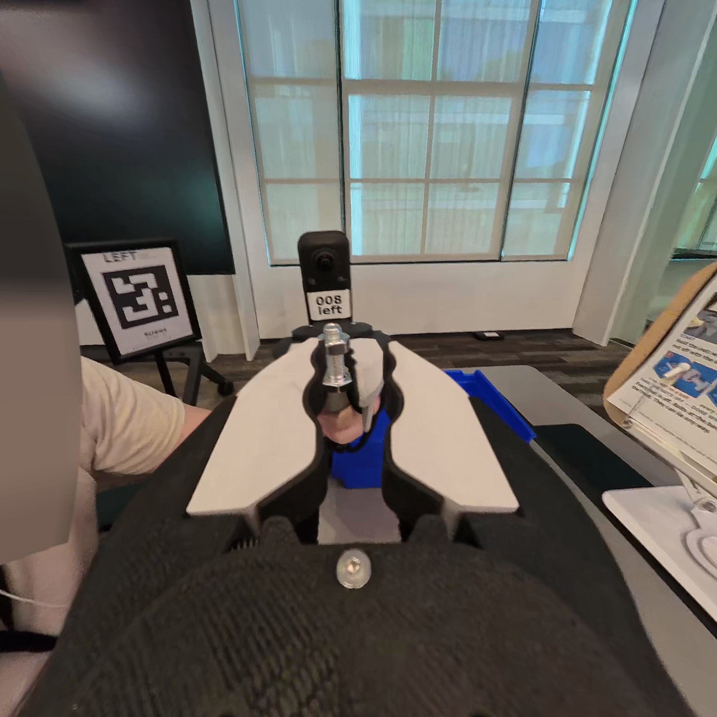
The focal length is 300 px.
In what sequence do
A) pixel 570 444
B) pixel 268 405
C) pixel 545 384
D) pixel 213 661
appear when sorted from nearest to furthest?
pixel 213 661
pixel 268 405
pixel 570 444
pixel 545 384

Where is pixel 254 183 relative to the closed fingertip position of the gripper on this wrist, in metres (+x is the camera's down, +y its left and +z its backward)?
(-1.471, 0.874, -2.388)

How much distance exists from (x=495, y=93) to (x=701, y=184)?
2.247 meters

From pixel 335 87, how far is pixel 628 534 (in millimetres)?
3155

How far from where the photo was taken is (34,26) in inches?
40.27

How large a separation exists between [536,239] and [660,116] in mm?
1110

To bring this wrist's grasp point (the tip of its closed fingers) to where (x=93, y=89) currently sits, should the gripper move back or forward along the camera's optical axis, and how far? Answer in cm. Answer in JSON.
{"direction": "forward", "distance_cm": 95.6}

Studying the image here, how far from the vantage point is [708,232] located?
3073 mm

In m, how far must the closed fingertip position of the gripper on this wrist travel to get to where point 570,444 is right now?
0.597

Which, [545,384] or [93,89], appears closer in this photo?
[545,384]

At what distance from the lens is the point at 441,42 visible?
2.333 meters

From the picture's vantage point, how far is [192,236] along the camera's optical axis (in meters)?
1.321

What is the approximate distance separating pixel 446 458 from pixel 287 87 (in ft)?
10.491

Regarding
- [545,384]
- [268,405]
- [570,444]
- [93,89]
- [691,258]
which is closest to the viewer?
[268,405]

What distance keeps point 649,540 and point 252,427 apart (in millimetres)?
545

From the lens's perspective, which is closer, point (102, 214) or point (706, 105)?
point (102, 214)

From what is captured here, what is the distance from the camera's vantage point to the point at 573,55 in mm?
2433

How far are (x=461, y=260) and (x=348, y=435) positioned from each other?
10.175 feet

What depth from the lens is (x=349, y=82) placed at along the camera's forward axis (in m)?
2.387

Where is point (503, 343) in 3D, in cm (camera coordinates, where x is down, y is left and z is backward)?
(-14.8, -146.2, -302.4)

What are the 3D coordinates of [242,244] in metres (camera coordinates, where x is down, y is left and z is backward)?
(-0.990, 1.009, -2.619)

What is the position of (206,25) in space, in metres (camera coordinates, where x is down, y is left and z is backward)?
(-2.247, 1.027, -2.030)

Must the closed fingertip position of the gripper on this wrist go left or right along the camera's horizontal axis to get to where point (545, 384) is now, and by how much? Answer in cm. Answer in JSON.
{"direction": "right", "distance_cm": 47.6}

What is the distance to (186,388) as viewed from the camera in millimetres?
1556

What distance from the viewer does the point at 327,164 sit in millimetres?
2592

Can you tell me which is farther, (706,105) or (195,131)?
(706,105)

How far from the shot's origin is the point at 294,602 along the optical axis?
0.046 metres
